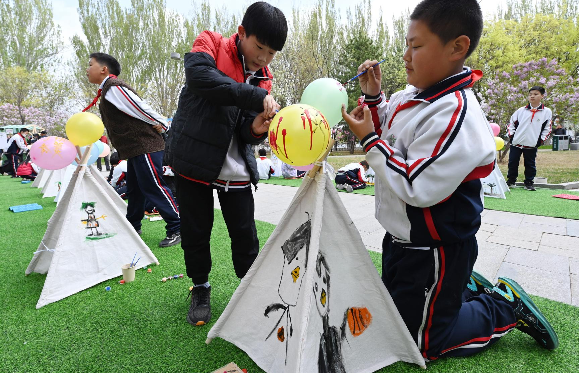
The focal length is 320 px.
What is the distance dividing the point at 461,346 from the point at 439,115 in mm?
1182

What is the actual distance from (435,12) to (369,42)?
2189 cm

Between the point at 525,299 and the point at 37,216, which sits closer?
the point at 525,299

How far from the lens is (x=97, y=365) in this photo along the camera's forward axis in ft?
5.60

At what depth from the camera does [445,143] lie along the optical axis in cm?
123

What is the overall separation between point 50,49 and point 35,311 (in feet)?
93.5

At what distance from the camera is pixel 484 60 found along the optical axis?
1354 cm

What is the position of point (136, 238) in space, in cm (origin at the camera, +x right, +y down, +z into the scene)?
(-138, 47, 291)

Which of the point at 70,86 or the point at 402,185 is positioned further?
the point at 70,86

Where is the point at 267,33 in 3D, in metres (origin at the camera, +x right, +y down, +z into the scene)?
(-0.11, -0.77, 1.58)

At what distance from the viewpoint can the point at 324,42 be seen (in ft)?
64.8

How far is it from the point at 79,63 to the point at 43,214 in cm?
2257

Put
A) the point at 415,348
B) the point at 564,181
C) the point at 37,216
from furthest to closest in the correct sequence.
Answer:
the point at 564,181 > the point at 37,216 > the point at 415,348

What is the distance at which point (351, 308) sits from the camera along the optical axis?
4.88 feet

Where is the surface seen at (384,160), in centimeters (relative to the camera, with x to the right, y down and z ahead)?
(40, -11, 132)

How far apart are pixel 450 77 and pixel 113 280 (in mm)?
2886

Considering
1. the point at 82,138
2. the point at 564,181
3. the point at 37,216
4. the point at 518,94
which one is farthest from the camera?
the point at 518,94

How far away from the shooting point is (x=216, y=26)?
76.9ft

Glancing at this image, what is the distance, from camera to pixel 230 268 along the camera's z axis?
9.63 feet

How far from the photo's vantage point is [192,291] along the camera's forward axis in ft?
7.06

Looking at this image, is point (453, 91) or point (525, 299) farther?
point (525, 299)

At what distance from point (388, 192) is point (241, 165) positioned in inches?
35.2

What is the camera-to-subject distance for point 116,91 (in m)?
3.04
